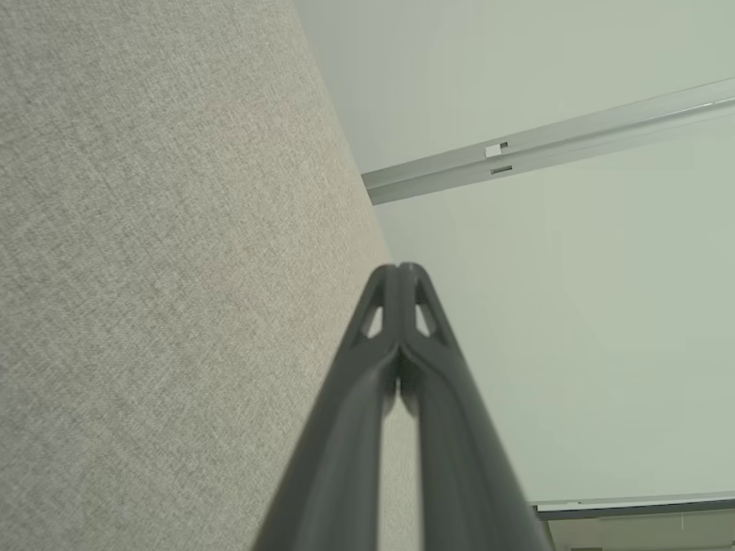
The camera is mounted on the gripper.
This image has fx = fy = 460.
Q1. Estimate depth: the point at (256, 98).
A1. 11.2 inches

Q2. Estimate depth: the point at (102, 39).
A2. 7.1 inches

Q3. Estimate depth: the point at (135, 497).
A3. 6.7 inches

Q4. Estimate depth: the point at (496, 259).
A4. 33.4 inches

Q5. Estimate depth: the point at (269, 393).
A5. 9.8 inches

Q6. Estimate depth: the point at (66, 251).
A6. 6.2 inches

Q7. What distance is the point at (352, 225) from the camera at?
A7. 16.1 inches

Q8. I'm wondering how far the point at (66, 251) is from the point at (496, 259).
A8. 30.4 inches

